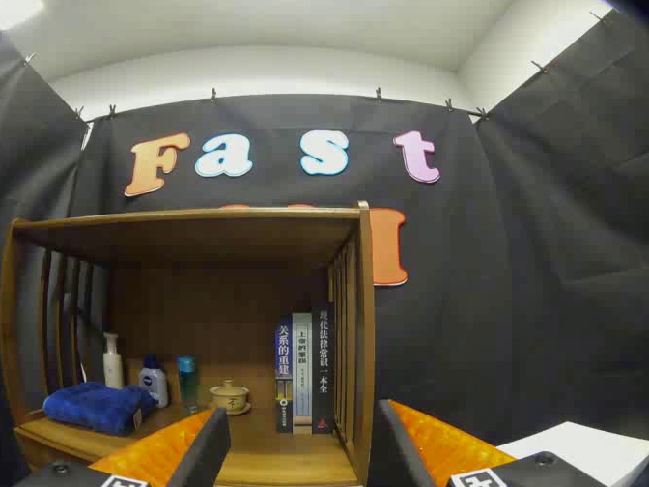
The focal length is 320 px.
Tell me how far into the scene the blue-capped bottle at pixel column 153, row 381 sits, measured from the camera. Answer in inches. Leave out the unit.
22.5
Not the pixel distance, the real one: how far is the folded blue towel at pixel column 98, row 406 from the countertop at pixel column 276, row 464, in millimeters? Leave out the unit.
339
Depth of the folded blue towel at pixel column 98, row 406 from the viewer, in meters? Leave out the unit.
0.377
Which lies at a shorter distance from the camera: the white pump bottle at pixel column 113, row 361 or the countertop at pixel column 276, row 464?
countertop
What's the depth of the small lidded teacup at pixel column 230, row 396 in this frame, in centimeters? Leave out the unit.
56.9
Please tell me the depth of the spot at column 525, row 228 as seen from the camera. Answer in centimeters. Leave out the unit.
113.9
